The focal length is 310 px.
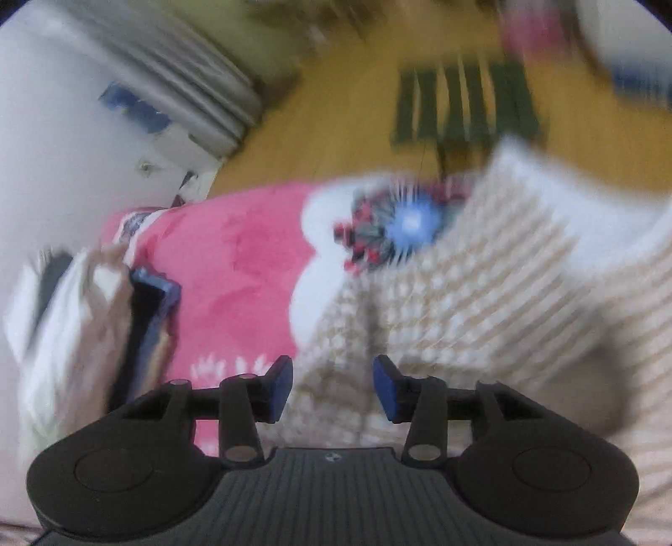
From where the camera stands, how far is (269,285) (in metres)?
0.293

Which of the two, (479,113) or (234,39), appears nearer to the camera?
(479,113)

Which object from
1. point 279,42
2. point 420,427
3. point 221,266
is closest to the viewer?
point 420,427

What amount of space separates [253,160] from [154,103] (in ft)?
1.662

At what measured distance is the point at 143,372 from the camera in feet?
0.973

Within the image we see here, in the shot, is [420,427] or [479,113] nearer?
[420,427]

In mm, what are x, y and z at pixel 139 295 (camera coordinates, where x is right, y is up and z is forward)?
(-243, -9, 329)

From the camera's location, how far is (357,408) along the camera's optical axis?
18.7 centimetres

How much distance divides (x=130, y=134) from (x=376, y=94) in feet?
3.519

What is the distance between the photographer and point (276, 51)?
125.2 cm

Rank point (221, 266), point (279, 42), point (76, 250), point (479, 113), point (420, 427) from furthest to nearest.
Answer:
point (279, 42), point (76, 250), point (479, 113), point (221, 266), point (420, 427)

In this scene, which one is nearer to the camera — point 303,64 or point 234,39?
point 234,39

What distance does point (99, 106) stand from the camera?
87.4 centimetres

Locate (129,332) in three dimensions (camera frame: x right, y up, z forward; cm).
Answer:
(-24.0, -5.0, 30.0)

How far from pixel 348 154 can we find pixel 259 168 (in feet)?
1.334

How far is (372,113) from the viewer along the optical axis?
3.191 ft

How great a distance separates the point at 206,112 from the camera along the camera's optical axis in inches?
43.13

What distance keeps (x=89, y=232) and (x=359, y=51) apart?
4.806 feet

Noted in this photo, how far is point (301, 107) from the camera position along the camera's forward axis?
1190 mm

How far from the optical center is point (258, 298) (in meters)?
0.295

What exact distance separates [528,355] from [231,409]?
16.6 cm

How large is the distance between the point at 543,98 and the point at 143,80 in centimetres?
139.9

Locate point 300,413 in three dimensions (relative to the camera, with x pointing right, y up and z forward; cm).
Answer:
(-2.5, -8.3, 19.4)
